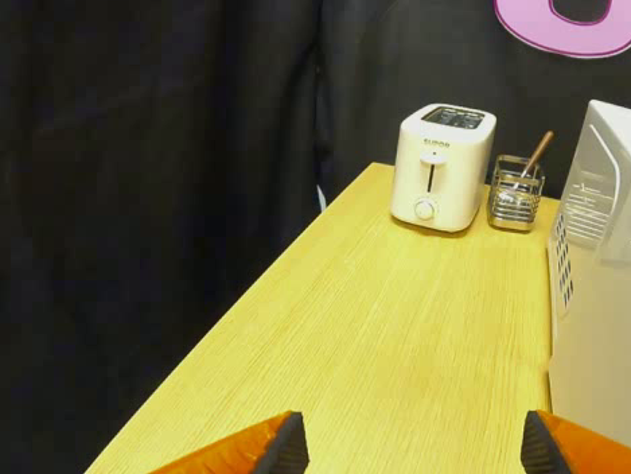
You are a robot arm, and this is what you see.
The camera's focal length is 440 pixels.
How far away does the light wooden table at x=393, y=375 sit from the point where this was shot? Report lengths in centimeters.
35.5
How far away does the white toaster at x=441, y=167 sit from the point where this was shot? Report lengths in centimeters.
53.3
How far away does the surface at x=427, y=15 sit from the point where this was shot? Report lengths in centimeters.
66.3
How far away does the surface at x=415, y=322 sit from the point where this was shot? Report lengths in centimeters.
41.6
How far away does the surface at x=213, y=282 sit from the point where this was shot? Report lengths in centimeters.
70.2
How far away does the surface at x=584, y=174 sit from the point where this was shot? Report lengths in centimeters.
39.8
